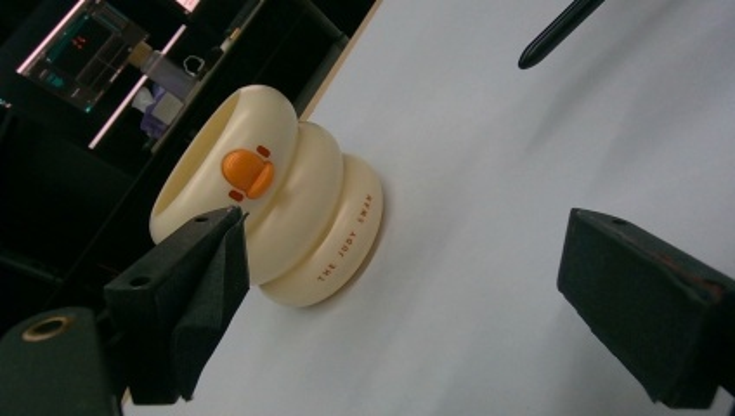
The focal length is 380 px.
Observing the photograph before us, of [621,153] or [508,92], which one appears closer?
[621,153]

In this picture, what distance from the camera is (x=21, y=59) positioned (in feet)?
4.176

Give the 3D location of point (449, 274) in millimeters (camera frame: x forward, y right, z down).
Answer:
(165, 36, 29)

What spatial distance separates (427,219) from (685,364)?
13.7cm

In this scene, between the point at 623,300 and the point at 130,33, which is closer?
the point at 623,300

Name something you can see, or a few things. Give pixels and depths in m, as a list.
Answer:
- cream ringed holder (278, 195): 0.176 m

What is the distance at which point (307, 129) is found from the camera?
202 mm

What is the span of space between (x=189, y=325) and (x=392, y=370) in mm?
110

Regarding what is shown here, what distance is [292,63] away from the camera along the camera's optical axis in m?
1.691

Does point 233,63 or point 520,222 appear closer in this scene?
point 520,222

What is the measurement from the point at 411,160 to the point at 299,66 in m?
1.631

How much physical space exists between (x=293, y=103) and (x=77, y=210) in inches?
39.47

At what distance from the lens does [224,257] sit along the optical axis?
0.279 feet

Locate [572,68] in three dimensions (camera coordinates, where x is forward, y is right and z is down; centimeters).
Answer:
(17.7, 9.7, -6.7)

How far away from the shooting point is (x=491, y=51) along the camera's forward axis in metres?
0.234

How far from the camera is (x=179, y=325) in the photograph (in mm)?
69

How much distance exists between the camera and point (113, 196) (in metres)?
1.521

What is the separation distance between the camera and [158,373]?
2.64 inches
